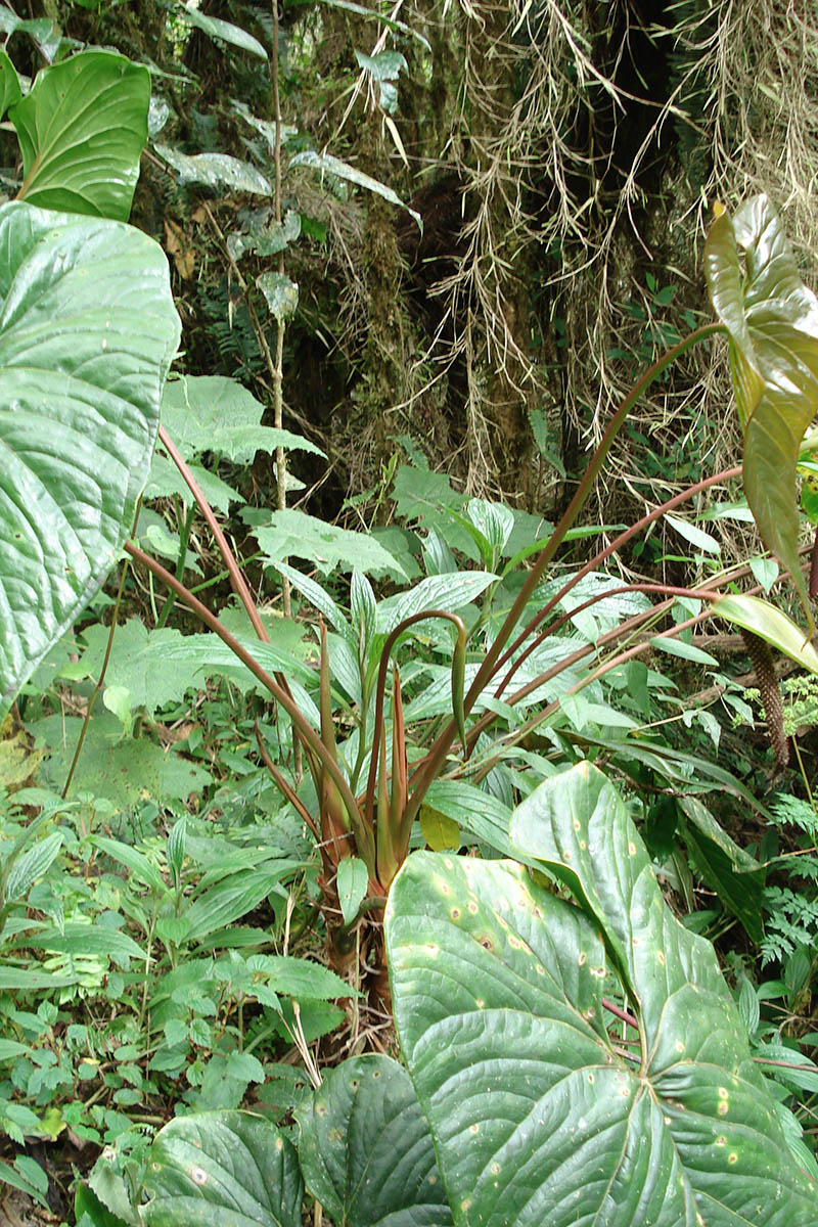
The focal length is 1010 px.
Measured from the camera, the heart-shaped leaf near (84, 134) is 50.8 inches away.
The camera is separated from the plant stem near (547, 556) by 51.3 inches.
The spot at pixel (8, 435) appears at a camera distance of 33.9 inches.
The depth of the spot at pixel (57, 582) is 31.8 inches.
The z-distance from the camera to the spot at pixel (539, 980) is 42.0 inches.
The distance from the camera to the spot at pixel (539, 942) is 43.1 inches.
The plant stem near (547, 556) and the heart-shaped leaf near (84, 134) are 31.6 inches apart.
